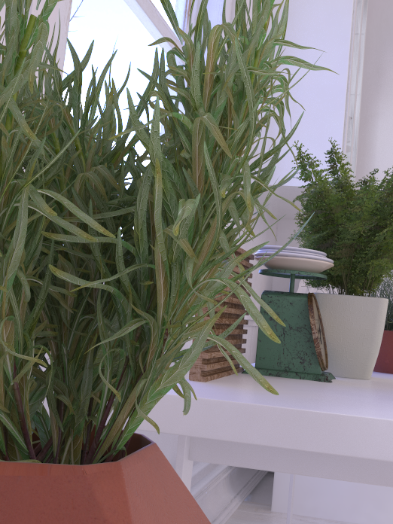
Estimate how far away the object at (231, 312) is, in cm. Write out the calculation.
Opposite edges: (252, 254), (203, 382)
Physical size ~ 24.9 cm
Size in pixels = sqrt((252 - 203)**2 + (382 - 254)**2) = 137 px
Focal length ~ 670 px
Depth = focal length * physical size / size in pixels = 670 * 24.9 / 137 = 121.8 cm
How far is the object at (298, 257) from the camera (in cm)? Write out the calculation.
Opposite edges: (254, 254), (333, 262)
Physical size ~ 16.3 cm
Size in pixels = sqrt((333 - 254)**2 + (262 - 254)**2) = 79 px
Depth = focal length * physical size / size in pixels = 670 * 16.3 / 79 = 138.2 cm
